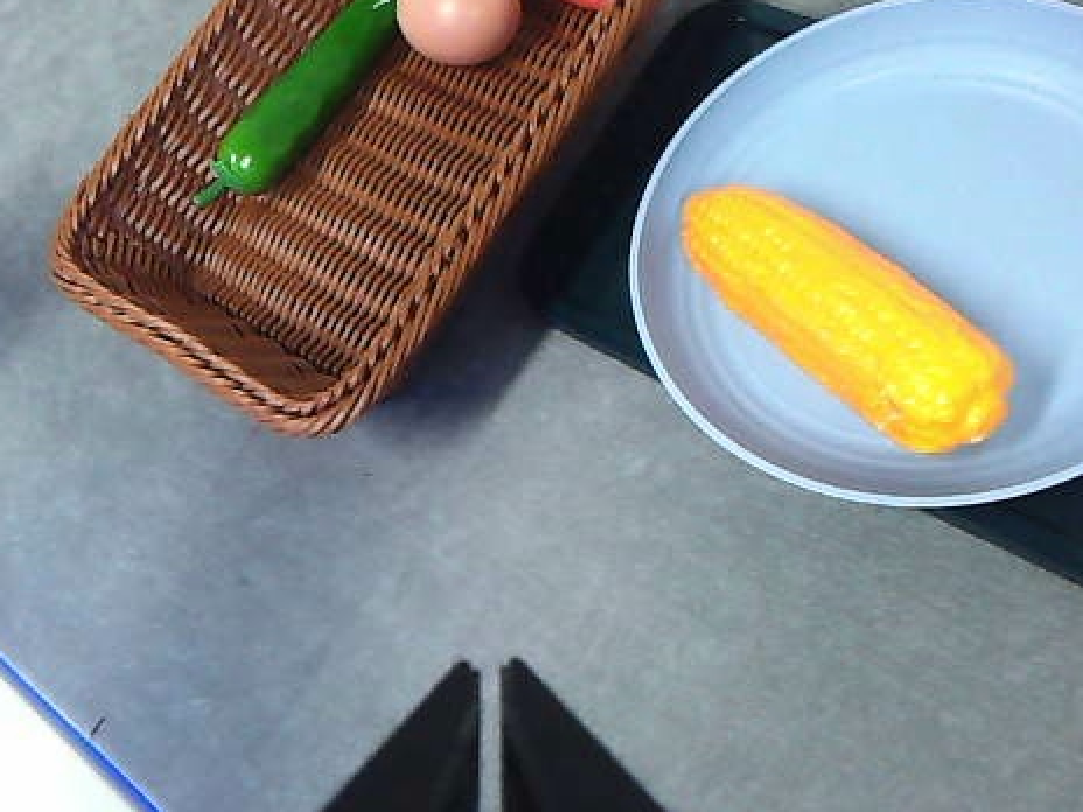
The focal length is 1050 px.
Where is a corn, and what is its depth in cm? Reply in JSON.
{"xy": [883, 341], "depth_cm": 33.1}
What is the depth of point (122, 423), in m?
0.51
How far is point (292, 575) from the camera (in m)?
0.44
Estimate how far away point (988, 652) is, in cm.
33.7
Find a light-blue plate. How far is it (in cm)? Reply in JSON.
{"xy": [1014, 143], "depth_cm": 38.3}
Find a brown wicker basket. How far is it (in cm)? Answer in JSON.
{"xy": [297, 295], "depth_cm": 47.7}
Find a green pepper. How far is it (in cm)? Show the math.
Location: (297, 103)
Edge pixels: (315, 37), (361, 78)
Span in pixels = √((361 - 315)² + (78 - 37)²) = 62 px
True span ≈ 2.8 cm
Distance = focal length · true span / span in pixels = 1050 · 2.8 / 62 = 47.4 cm
